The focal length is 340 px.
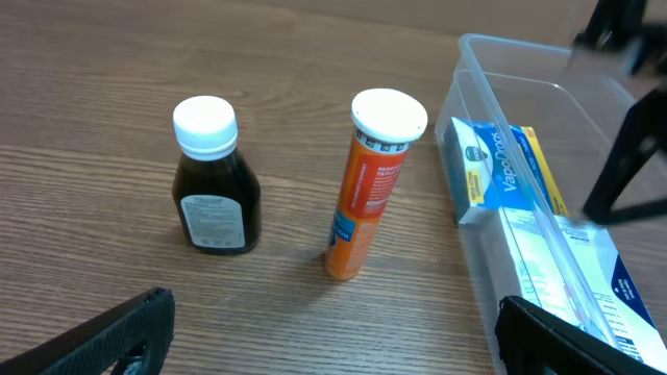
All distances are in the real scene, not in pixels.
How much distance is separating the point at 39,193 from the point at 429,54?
1.580 feet

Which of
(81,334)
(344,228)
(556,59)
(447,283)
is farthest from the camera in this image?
(556,59)

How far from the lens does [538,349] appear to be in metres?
0.077

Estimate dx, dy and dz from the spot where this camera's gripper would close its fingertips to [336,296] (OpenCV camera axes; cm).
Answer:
(0.2, 3.9, 13.4)

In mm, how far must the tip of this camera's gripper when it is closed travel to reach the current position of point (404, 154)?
85

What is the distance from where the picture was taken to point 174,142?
1.000ft

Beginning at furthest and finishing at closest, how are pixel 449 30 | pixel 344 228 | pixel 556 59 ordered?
pixel 449 30, pixel 556 59, pixel 344 228

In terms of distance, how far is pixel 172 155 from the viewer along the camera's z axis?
29.4 cm

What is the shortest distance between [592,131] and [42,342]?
43.5 cm

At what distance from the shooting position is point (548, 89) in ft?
1.096

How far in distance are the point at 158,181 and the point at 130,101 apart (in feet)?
0.388

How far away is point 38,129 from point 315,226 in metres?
0.258

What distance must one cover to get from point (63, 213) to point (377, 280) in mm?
232

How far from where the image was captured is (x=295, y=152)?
31.8cm

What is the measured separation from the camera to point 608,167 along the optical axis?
209mm

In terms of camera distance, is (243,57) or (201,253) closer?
(201,253)

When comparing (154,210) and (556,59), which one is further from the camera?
(556,59)

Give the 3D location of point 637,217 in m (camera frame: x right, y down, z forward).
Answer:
(0.181, 0.017, 0.200)

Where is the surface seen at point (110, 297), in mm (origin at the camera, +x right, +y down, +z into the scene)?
(-139, 68, 208)

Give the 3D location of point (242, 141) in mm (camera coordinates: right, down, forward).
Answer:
(-87, -45, 319)

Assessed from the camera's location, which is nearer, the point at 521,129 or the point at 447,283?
the point at 447,283

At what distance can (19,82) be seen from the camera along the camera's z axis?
330mm

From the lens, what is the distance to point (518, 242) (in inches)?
8.95

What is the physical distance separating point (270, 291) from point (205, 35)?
1.210ft

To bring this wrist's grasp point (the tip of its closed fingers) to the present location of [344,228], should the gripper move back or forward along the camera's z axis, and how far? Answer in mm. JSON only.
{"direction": "forward", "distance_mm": 101}

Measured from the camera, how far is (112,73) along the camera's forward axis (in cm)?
36.1

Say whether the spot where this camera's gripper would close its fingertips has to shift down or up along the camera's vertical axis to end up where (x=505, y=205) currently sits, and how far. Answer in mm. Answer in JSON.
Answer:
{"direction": "up", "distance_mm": 21}
